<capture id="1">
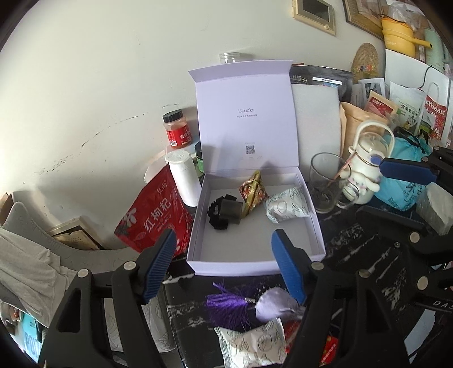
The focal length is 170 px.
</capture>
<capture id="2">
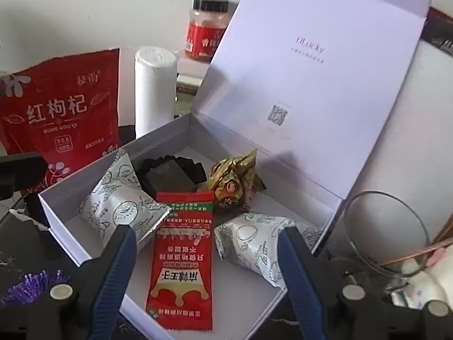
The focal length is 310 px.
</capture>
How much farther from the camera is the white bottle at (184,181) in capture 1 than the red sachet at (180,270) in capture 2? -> 4.0 in
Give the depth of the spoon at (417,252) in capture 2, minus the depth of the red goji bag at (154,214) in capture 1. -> -2.7 in
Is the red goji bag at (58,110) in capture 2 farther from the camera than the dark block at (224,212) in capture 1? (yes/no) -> no
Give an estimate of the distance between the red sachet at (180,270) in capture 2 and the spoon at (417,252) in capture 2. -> roughly 8.3 in
